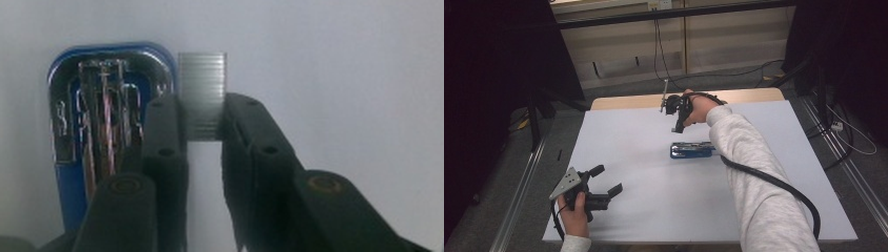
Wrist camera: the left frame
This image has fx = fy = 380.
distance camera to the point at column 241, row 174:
8.5 centimetres
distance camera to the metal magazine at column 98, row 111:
15.0 centimetres
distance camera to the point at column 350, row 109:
18.6 centimetres
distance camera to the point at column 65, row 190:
15.8 centimetres
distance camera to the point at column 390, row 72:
18.7 centimetres
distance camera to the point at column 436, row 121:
19.3 centimetres
